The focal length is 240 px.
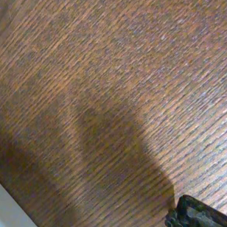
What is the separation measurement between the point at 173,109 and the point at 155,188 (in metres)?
0.034

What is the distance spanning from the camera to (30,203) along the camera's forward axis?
0.111m

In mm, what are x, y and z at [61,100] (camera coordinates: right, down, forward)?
(-23, -6, 106)

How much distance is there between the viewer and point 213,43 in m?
0.102

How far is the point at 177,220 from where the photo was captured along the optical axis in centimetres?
10.1

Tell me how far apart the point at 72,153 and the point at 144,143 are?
32 millimetres

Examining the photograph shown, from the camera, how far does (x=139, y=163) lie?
0.352 ft

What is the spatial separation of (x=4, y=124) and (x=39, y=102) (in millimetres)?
21

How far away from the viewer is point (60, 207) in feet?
0.363

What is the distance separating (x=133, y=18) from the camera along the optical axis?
102 mm

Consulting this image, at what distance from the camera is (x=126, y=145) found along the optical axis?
0.107 m

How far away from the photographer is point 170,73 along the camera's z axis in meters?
0.104

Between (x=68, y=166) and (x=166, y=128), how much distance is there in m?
0.046

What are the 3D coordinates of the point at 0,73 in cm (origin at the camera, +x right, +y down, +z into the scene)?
(-5.4, -1.9, 10.6)

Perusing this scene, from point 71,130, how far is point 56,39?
0.135 ft

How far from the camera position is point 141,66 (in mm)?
104

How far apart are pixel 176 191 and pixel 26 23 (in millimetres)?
98

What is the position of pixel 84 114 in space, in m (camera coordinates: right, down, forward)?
(-0.013, 0.001, 0.106)
